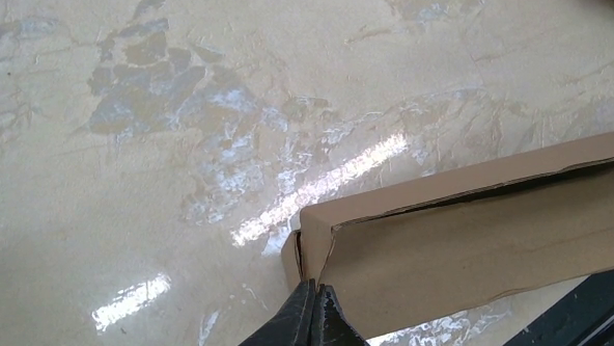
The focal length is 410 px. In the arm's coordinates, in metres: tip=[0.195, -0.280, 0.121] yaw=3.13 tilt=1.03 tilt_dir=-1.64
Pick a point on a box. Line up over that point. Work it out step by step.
Box: pixel (411, 254)
Where the gripper would land: (304, 297)
Offset right in the picture ≈ 0.047 m
Offset up in the picture ≈ 0.020 m
Picture right, in the arm's axes = (cos(yaw), sin(yaw)) = (cos(3.13), sin(3.13)) = (-1.000, 0.012)
Picture up, in the arm's axes = (-sin(yaw), cos(yaw)) = (-0.012, -1.000)
Move = offset right * picture right + offset up * picture up = 0.047 * (-1.000, 0.012) + 0.020 * (-0.012, -1.000) = (-0.047, -0.019) m
Goal = tip + move = (0.195, -0.280) + (-0.047, -0.019) = (0.148, -0.299) m
Length of the move = sqrt((-0.047)^2 + (-0.019)^2) = 0.051 m
Lined up before moving (within 0.02 m)? 0.051 >= 0.02, so no
